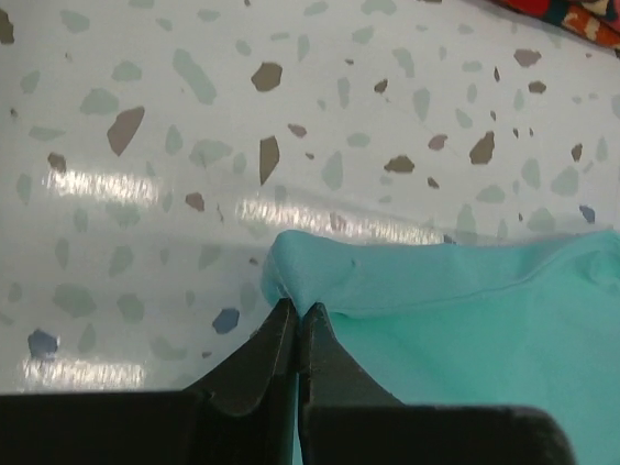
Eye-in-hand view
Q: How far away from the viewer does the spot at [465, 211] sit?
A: 10.3 in
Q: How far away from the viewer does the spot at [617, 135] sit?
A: 11.4 in
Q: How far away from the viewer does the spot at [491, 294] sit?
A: 9.7 in
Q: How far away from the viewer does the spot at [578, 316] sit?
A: 10.4 in
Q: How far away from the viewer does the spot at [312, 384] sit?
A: 3.1 in
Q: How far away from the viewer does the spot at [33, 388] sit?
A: 8.2 in
